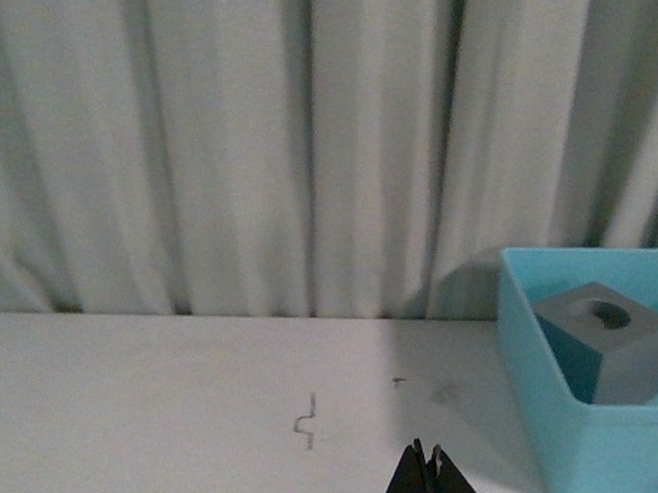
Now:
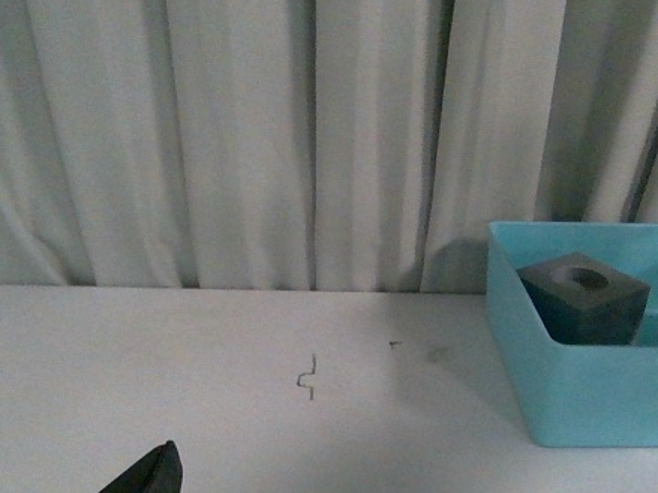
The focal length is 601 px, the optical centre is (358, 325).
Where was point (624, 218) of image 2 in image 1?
[646, 239]
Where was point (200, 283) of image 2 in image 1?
[191, 310]
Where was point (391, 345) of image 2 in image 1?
[396, 382]
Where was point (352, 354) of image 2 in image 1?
[354, 392]
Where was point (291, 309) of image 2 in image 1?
[288, 338]
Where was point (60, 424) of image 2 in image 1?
[38, 479]
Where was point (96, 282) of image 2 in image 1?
[82, 308]
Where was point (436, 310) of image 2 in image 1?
[444, 339]
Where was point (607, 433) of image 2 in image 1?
[631, 492]
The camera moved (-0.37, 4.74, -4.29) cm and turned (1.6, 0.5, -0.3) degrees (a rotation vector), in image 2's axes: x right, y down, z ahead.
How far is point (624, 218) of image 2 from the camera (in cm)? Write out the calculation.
Same point in image 1: (646, 239)
Lens distortion: small
Without the rotation = (646, 239) rotated by (-1.6, -0.5, 0.3) degrees = (639, 258)
Parallax in y = 258 − 218 = 40 px
Pixels from centre = 258 − 325 = -67 px
Depth = (focal length × move down − pixels from centre × move ahead) ÷ parallax = (601 × 4.74 − (-67) × (-4.29)) ÷ 40 = (2848.74 − 287.43) ÷ 40 = 2561.31 ÷ 40 = 64.0 cm
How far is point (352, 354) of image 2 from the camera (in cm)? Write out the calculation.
Same point in image 1: (354, 392)
Lens distortion: small
Without the rotation = (354, 392) rotated by (-1.6, -0.5, 0.3) degrees = (348, 409)
Parallax in y = 409 − 354 = 55 px
Pixels from centre = 409 − 325 = 84 px
Depth = (focal length × move down − pixels from centre × move ahead) ÷ parallax = (601 × 4.74 − 84 × (-4.29)) ÷ 55 = (2848.74 − (-360.36)) ÷ 55 = 3209.1 ÷ 55 = 58.3 cm
